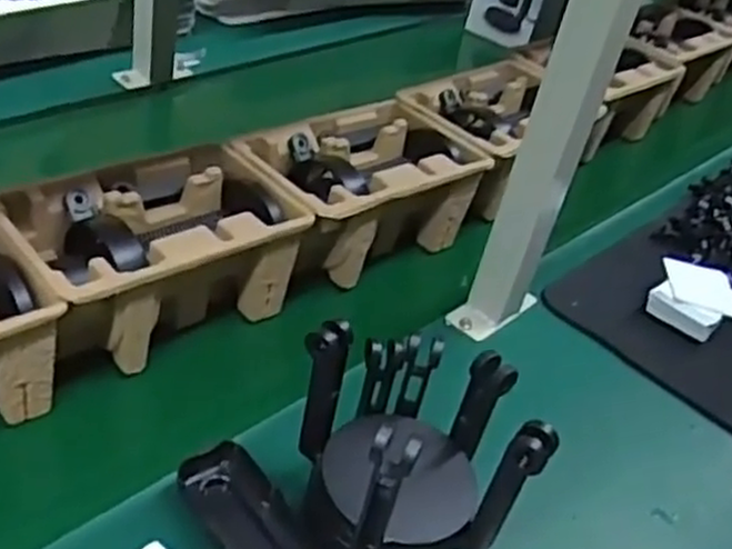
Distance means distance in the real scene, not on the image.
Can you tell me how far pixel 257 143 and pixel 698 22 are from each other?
88.9 cm

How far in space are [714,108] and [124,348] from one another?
4.009ft

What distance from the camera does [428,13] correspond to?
1396 mm

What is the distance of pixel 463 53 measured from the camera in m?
1.441

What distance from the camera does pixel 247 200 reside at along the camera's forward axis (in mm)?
722

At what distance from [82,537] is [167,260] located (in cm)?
19.8

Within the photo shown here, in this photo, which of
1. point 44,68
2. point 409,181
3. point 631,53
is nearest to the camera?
point 409,181

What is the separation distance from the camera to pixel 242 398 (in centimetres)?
74.0

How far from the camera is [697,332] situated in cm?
81.5

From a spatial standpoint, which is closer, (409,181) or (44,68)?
(409,181)

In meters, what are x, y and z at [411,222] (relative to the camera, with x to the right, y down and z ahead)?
(0.046, -0.052, 0.848)

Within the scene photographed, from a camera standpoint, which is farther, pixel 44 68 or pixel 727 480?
pixel 44 68

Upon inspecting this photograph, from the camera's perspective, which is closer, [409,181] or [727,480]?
[727,480]

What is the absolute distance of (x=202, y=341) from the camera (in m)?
0.724

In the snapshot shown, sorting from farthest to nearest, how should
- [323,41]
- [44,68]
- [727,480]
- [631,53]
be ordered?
[323,41]
[631,53]
[44,68]
[727,480]

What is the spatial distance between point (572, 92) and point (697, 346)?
0.310m

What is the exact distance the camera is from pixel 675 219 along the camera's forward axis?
968 mm

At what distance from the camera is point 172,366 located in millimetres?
709

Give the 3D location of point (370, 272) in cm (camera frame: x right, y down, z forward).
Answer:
(0.4, -0.2, 85.8)

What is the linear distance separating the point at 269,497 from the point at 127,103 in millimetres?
656

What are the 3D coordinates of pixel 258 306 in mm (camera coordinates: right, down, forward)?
(-94, 28, 724)

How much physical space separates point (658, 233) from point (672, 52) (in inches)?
13.48

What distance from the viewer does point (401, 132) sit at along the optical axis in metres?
0.857
